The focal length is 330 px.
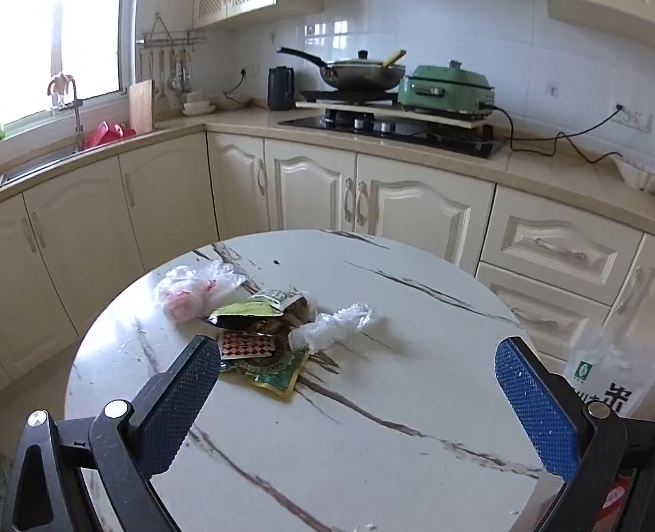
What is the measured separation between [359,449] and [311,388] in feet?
0.25

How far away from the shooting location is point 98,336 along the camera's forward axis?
33.3 centimetres

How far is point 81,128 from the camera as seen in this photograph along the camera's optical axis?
43.53 inches

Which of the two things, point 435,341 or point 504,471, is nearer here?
point 504,471

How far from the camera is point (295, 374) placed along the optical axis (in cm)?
30.6

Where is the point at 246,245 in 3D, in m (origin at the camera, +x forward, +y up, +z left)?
(0.518, 0.031, 0.131)

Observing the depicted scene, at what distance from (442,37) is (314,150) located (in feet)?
2.36

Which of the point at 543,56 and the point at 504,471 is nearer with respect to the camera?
the point at 504,471

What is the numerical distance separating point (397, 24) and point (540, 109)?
0.68 meters

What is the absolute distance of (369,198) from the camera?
905 millimetres

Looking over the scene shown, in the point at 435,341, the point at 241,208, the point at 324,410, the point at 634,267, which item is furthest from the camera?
the point at 241,208

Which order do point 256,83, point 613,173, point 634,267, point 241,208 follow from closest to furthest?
1. point 634,267
2. point 613,173
3. point 241,208
4. point 256,83

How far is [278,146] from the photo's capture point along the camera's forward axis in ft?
3.39

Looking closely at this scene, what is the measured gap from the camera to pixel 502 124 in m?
1.00

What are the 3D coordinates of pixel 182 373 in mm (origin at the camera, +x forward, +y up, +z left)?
(91, -34, 45)

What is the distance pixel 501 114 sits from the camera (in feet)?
3.29

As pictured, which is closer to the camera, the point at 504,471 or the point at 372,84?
the point at 504,471

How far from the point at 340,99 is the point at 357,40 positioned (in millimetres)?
541

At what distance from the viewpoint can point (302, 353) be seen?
328 millimetres

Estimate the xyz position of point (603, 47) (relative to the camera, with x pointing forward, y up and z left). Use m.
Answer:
(0.639, 0.743, -0.942)

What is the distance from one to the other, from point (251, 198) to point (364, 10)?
0.96 meters

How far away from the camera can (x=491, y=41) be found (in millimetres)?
894

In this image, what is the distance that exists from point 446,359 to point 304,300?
0.552 ft
